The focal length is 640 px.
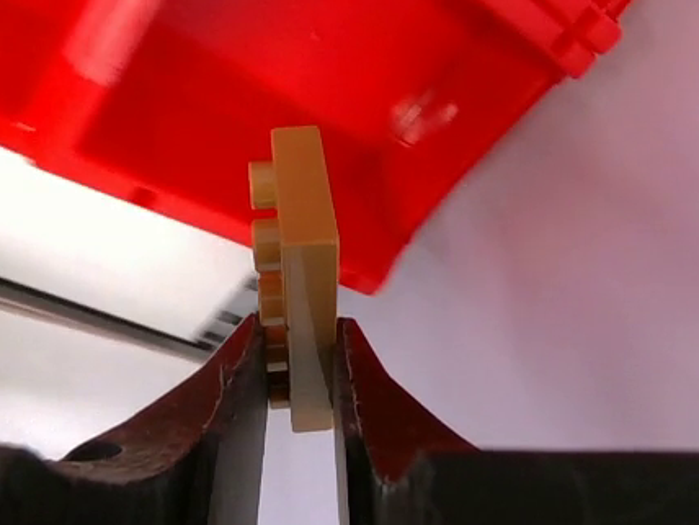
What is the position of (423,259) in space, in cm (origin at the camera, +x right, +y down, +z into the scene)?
(3.6, -0.2, 31.4)

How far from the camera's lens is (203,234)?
0.318m

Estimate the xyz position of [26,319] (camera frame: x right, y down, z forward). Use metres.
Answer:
(-0.161, 0.029, 0.314)

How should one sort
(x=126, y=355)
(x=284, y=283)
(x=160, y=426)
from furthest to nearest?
(x=126, y=355)
(x=284, y=283)
(x=160, y=426)

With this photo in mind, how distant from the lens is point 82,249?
306mm

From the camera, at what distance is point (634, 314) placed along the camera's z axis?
229 mm

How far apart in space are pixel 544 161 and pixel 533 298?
2.43 inches

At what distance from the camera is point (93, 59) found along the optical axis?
16.2 centimetres

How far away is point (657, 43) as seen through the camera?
0.257 m

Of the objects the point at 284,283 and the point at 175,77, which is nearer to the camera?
the point at 284,283

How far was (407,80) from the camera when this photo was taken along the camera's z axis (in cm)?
28.6

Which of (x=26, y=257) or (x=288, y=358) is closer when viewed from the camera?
(x=288, y=358)

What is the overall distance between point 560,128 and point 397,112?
0.236ft

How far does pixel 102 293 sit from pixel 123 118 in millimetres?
148

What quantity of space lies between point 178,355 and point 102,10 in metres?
0.242

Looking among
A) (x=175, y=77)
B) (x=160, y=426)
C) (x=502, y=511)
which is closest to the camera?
(x=502, y=511)

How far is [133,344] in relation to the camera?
13.66 inches

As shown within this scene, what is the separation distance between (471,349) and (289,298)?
0.174m

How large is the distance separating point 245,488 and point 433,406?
0.630ft

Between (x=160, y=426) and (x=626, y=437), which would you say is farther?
(x=626, y=437)

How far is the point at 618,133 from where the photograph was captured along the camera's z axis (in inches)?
10.11

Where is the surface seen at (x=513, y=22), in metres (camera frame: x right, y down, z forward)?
(0.049, -0.072, 0.193)

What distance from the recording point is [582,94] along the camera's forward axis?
10.83 inches
